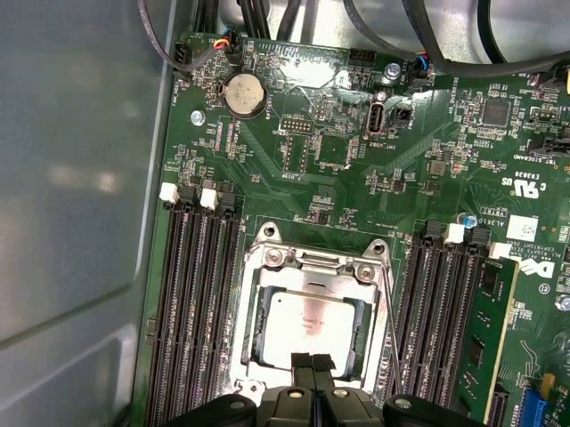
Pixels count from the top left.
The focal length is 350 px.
Looking through the camera, the cpu cover at (312,268) is about 18 cm away.
The cpu cover at (312,268) and pixel (545,397) are 12 cm apart.
As the crow flies, pixel (562,104) to pixel (335,58) is 11 cm.
The distance between the camera and pixel (545,397) comes out to 16 cm.
The vector from pixel (449,352) to pixel (447,110) has a length of 12 cm.
Judging by eye, pixel (449,352) is 17 cm from the camera.
Pixel (215,160) and pixel (502,84) are 15 cm apart.
Pixel (215,160) is at a depth of 18 cm.
